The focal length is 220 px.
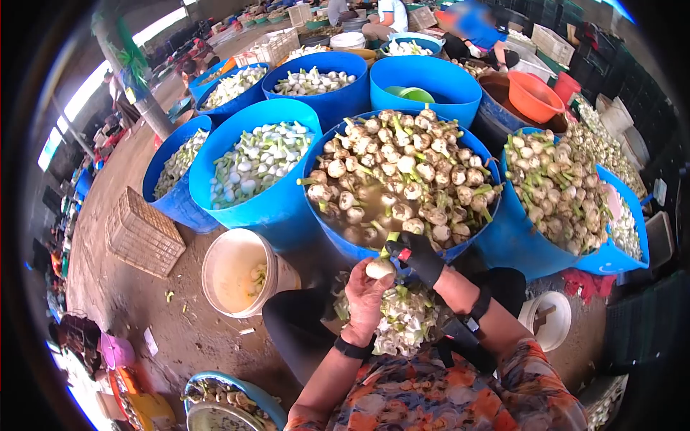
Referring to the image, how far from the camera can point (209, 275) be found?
0.625m

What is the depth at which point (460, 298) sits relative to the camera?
31.6 centimetres

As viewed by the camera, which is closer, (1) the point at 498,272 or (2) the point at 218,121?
(1) the point at 498,272

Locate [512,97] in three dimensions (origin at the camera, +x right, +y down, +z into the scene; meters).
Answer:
(0.779, -0.620, 0.791)

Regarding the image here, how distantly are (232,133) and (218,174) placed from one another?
21.4 cm

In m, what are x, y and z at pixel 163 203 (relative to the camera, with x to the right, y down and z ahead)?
(-0.832, -0.066, 0.654)

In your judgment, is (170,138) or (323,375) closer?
(323,375)

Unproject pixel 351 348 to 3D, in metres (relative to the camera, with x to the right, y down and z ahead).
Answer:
(-0.014, 0.213, 0.317)

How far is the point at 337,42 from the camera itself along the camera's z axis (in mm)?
1349

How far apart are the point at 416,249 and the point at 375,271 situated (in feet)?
0.269

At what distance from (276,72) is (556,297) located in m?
1.773

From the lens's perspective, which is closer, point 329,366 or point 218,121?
point 329,366

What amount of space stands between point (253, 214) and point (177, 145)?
90.3 centimetres

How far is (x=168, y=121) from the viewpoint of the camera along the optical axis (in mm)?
1047

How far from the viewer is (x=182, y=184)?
69.6cm

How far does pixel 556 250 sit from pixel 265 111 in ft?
4.081

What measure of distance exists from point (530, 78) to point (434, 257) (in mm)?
1213

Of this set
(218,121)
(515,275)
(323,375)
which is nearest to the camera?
(323,375)

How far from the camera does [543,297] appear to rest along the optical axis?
0.566 metres

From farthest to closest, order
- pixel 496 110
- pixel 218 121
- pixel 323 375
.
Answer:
pixel 218 121
pixel 496 110
pixel 323 375

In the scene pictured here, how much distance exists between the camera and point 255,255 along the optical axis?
2.774 feet

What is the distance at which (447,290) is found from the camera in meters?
0.330

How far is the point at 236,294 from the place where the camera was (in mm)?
748
